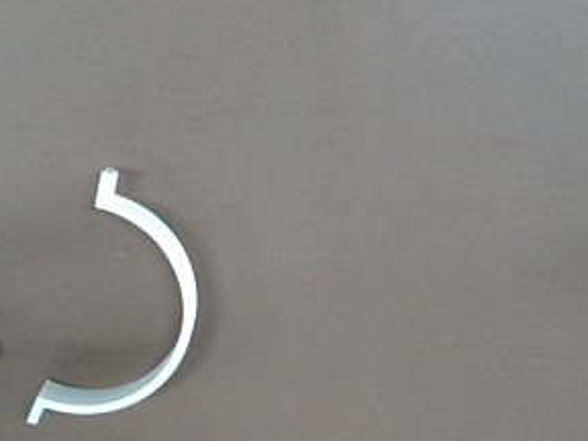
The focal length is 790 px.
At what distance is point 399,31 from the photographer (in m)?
0.536

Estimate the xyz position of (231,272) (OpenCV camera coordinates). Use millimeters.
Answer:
(-45, 37, 569)

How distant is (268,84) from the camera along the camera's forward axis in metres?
0.541

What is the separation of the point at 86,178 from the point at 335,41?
198 mm

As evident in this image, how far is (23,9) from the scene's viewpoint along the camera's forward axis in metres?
0.526

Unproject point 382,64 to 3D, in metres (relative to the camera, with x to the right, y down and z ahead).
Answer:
(0.060, -0.106, 0.540)

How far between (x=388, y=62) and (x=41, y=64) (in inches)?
9.40

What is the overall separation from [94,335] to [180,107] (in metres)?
0.180

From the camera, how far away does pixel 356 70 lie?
0.541 metres

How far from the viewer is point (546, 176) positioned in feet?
1.838

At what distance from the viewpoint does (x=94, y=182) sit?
552 millimetres

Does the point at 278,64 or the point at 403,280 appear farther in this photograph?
the point at 403,280

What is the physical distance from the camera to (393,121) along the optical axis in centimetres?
54.9

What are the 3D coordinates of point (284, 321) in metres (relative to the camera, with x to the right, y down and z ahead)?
(-0.008, 0.073, 0.578)

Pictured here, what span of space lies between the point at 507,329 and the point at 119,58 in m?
0.336

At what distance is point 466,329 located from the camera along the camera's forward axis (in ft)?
1.910

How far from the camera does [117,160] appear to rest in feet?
1.803

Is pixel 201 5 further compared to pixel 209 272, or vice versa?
pixel 209 272

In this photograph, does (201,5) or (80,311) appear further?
(80,311)

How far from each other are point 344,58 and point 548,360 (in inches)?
10.38

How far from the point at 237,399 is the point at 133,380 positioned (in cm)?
7.8
